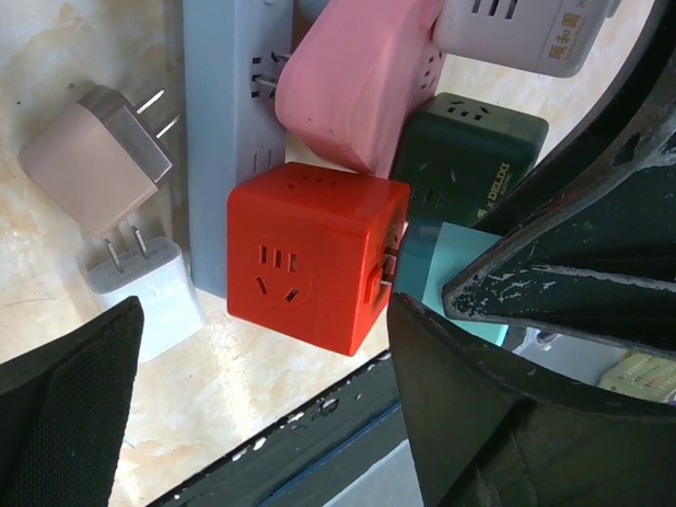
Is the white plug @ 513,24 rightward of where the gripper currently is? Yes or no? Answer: yes
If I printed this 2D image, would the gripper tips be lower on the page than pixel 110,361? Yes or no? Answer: no
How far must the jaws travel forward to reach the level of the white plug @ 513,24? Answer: about 10.1 centimeters
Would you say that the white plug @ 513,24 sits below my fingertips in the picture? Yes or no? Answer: no
